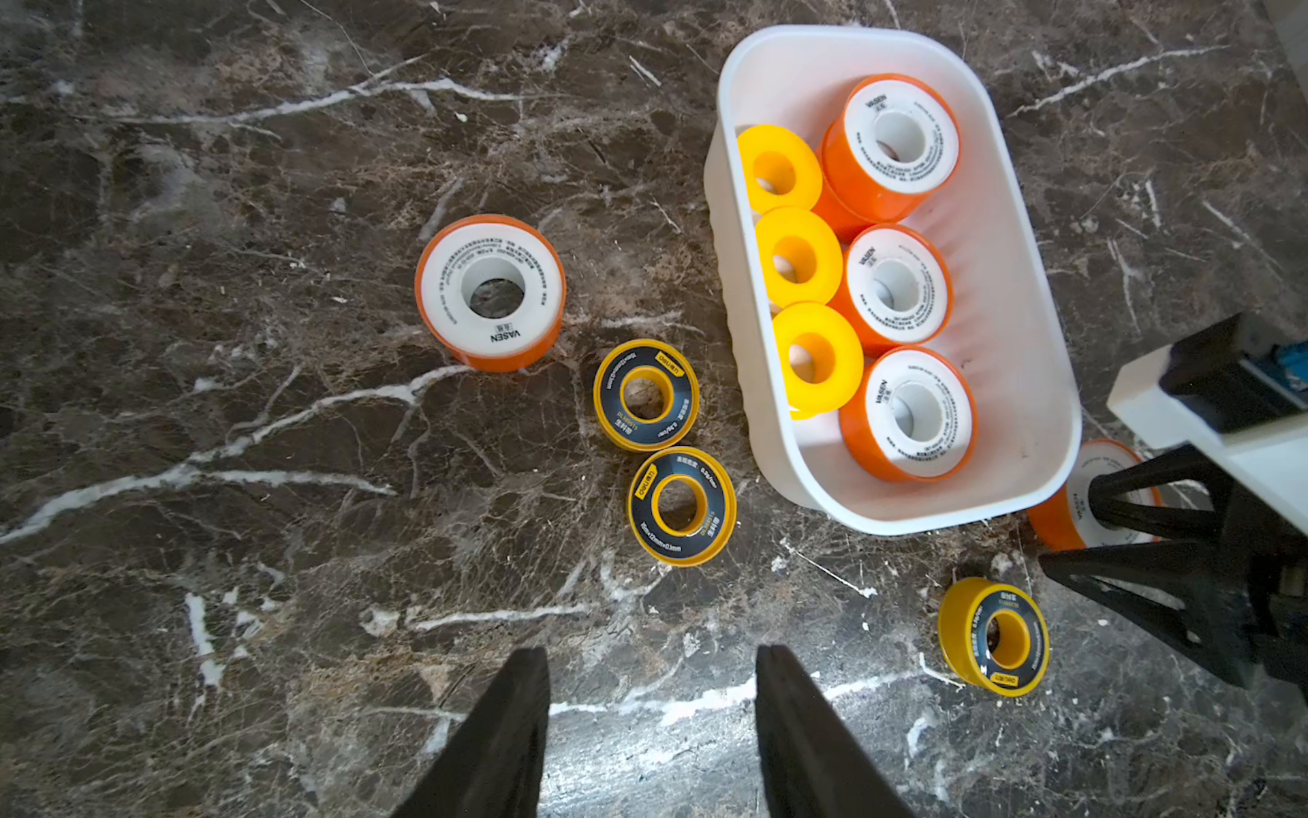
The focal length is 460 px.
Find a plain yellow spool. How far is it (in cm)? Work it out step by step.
Pixel: (811, 328)
Endpoints: (810, 302), (832, 410)
Size in the image = √((832 − 810)² + (410 − 302)²) = 110 px
Real size ≈ 5.6 cm
Distance from the camera = focal length × real size / size in the image = 460 × 5.6 / 110 = 23.4 cm
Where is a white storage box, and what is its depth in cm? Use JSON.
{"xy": [792, 72], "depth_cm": 25.9}
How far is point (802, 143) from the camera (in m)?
0.274
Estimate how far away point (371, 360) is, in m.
0.234
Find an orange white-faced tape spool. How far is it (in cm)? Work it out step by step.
Pixel: (488, 248)
Endpoints: (490, 215), (490, 371)
Size in the image = 371 − 215 = 156 px
Real size ≈ 7.6 cm
Distance from the camera = focal length × real size / size in the image = 460 × 7.6 / 156 = 22.4 cm
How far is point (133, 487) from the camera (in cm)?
20.6
